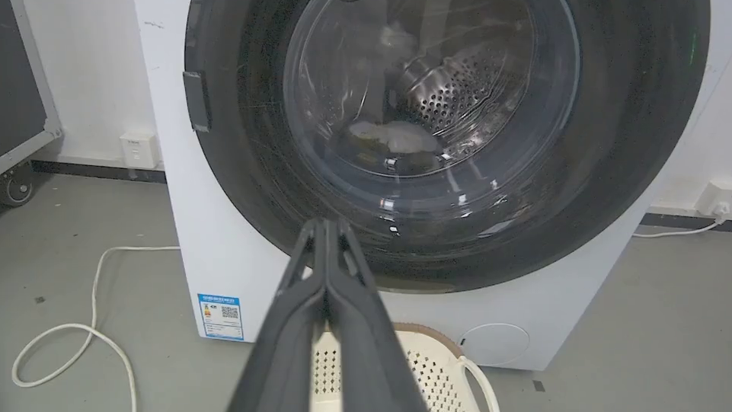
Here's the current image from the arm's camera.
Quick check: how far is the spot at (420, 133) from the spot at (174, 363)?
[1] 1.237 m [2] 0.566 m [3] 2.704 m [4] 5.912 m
2
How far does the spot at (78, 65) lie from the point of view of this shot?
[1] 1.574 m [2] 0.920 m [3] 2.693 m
2
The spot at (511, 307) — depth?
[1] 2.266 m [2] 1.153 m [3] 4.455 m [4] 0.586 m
4
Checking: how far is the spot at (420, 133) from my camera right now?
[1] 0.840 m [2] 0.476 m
2
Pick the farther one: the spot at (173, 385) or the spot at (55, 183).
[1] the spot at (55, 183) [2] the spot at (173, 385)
1
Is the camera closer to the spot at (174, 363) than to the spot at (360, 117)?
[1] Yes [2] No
2
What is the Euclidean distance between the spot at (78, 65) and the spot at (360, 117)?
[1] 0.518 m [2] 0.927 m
2
